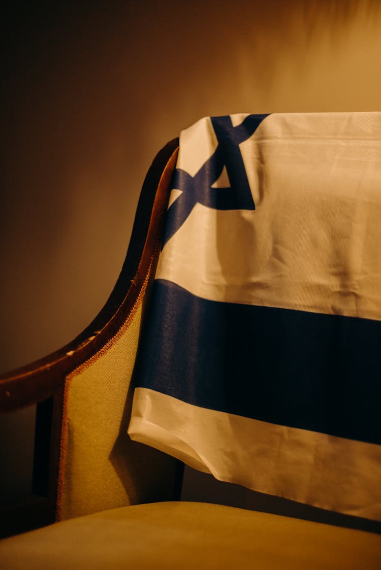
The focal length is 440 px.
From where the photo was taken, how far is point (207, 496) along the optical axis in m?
1.38

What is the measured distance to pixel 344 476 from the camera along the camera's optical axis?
1.73 ft

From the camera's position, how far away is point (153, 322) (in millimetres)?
591

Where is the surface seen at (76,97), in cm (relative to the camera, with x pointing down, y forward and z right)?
(-73, 169, -44)

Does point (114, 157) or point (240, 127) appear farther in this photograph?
point (114, 157)

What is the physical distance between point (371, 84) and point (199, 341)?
0.99 m

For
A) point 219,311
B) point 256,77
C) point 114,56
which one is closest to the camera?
point 219,311

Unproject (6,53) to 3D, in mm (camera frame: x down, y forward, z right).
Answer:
(-962, 1816, -763)

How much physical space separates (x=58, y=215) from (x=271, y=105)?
89 cm

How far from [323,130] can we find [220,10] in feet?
3.42

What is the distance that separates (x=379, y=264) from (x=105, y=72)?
143cm

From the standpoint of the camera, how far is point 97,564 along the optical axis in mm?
382

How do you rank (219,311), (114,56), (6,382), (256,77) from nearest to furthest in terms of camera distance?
(6,382) < (219,311) < (256,77) < (114,56)

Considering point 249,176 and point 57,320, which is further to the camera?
point 57,320

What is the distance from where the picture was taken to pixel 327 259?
1.94 feet

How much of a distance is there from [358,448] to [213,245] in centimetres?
34

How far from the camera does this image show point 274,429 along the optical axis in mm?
569

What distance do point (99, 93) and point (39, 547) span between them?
1.58 m

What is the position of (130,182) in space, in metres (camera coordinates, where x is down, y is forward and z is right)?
(-0.37, 1.59, -0.22)

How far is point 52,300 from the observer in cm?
169

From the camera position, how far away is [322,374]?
57 centimetres

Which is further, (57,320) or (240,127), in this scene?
(57,320)

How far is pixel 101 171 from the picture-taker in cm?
164
